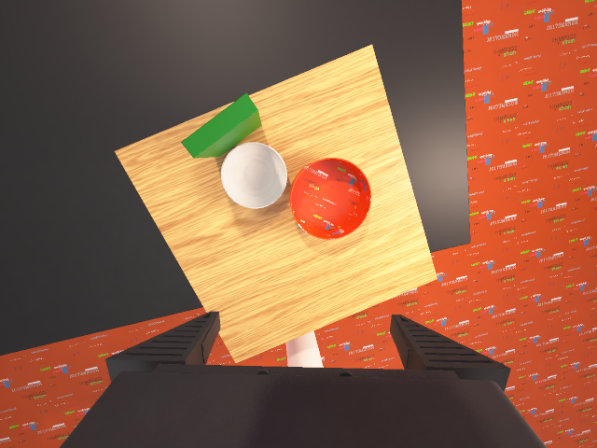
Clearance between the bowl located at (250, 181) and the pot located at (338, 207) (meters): 0.01 meters
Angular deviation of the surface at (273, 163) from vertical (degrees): 47 degrees
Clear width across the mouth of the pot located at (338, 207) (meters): 0.13 meters
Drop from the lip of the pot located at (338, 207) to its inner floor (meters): 0.05 meters
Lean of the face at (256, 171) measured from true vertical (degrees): 90 degrees
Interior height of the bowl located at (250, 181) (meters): 0.03 meters
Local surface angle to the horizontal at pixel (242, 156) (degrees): 43 degrees
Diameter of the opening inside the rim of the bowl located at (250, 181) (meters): 0.10 meters
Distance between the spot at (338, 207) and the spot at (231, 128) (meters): 0.25 meters
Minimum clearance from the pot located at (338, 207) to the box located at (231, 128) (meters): 0.09 meters
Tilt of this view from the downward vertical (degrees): 16 degrees
